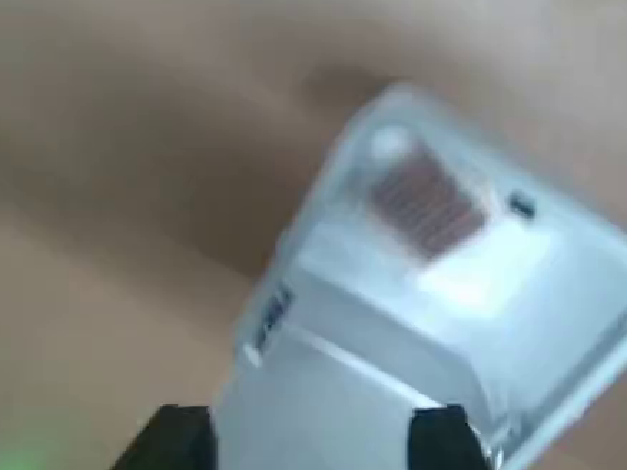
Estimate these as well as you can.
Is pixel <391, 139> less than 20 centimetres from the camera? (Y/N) N
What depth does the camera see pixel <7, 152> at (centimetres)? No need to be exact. 37 centimetres
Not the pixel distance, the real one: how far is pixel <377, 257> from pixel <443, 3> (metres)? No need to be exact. 0.15 metres
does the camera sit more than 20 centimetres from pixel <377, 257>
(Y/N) Y
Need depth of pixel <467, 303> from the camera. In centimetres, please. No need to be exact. 34 centimetres
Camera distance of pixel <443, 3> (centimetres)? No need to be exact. 29 centimetres
